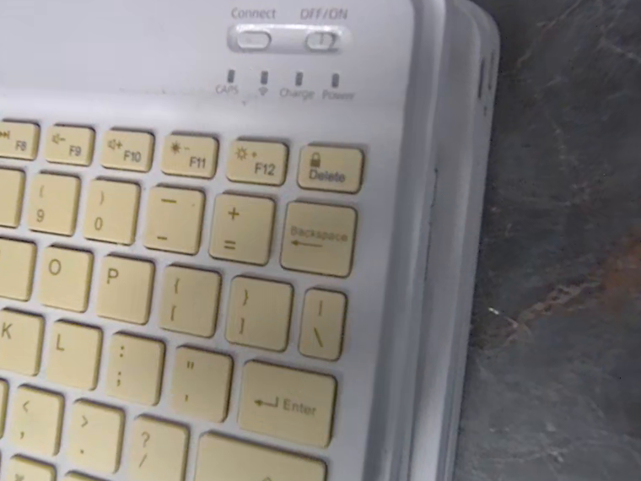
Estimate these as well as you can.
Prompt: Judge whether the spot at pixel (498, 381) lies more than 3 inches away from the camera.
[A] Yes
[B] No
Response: A

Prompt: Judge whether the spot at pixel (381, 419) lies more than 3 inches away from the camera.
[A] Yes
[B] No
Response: A

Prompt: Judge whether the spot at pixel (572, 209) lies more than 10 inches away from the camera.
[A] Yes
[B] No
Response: B

